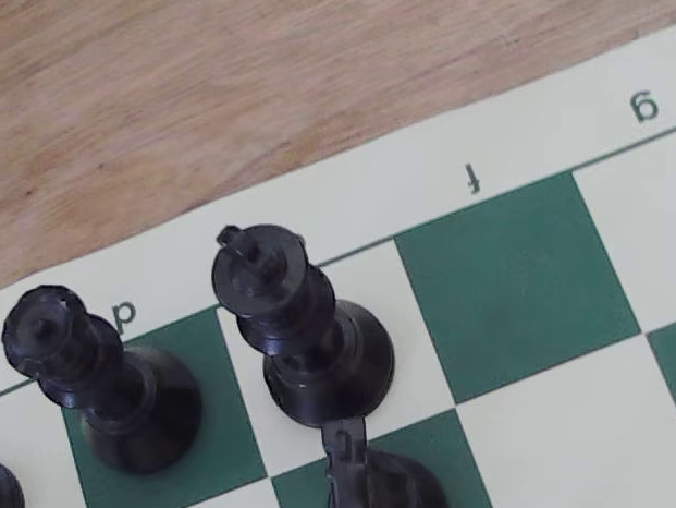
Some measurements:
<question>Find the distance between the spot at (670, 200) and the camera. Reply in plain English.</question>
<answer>Close to 0.258 metres.</answer>
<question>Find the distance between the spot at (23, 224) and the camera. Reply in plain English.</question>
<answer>Close to 0.290 metres.</answer>
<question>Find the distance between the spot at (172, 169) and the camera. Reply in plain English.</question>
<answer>Close to 0.286 metres.</answer>
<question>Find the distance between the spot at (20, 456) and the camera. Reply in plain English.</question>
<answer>Close to 0.267 metres.</answer>
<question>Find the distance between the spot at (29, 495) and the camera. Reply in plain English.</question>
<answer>Close to 0.263 metres.</answer>
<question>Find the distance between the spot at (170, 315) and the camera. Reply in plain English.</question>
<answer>Close to 0.272 metres.</answer>
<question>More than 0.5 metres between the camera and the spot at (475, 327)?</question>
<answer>no</answer>
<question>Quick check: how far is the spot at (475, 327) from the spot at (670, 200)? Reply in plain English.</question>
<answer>Around 0.046 metres, point to point.</answer>
